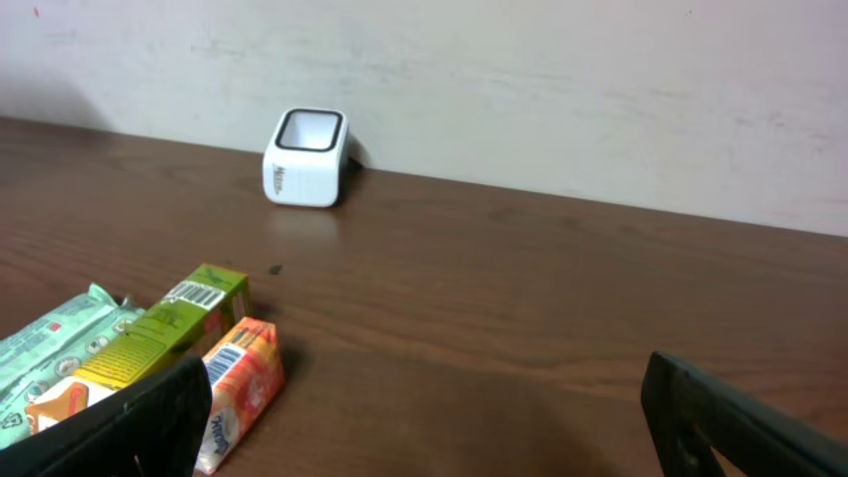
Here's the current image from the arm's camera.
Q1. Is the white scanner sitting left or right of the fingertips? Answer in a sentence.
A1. Horizontally, the white scanner is offset from the gripper to the left.

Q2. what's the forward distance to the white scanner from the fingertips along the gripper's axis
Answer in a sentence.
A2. The along-axis distance from the fingertips to the white scanner works out to 40.2 cm.

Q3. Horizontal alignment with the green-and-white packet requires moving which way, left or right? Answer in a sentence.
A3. From the hand's current position, the green-and-white packet is to the left.

